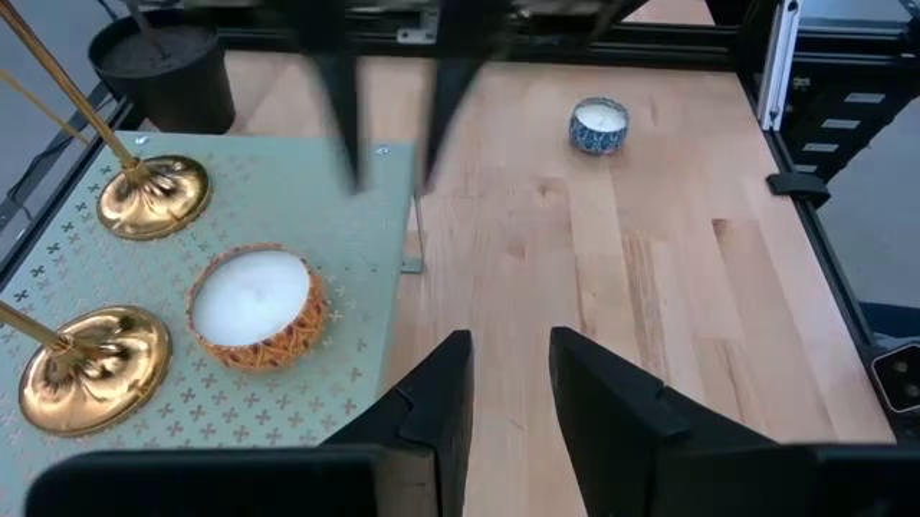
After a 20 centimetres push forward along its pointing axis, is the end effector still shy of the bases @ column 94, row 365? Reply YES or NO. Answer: NO.
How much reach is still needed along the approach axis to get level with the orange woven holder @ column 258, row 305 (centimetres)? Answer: 10.0
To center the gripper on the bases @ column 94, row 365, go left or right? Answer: left
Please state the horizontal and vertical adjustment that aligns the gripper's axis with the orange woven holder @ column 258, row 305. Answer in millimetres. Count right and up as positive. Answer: -106, -37
